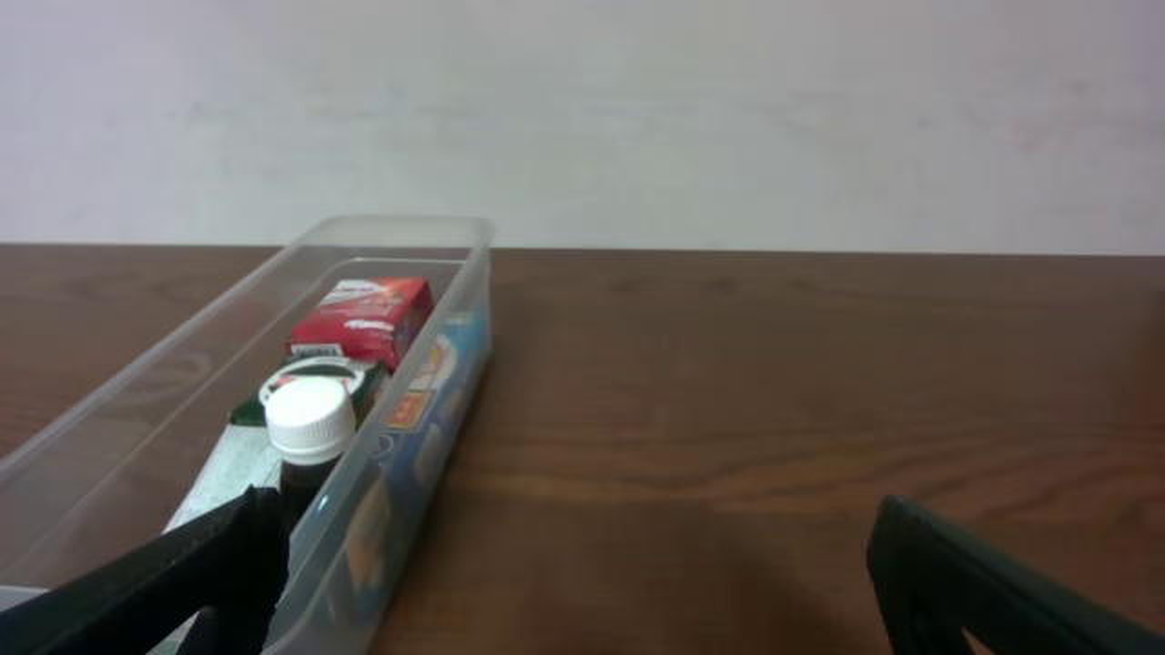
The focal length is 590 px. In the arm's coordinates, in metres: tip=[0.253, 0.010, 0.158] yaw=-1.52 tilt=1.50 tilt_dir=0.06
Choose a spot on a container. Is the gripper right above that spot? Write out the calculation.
Container: pixel (99, 475)
Where the gripper would land: below the picture
Offset right in the picture ≈ -0.213 m
Offset up in the picture ≈ 0.120 m
Picture right, in the arm's axes = (cos(yaw), sin(yaw)) = (cos(-1.52), sin(-1.52)) = (0.051, -0.999)
Picture up, in the arm's axes = (-sin(yaw), cos(yaw)) = (0.999, 0.051)
Move = offset right × picture right + offset up × picture up = -0.213 × (0.051, -0.999) + 0.120 × (0.999, 0.051) = (0.109, 0.219) m
Target = tip + move = (0.253, 0.010) + (0.109, 0.219) = (0.362, 0.229) m
Distance to move = √(0.109² + 0.219²) = 0.245 m
Lined up (within 0.02 m)? 0.245 ≥ 0.02, so no
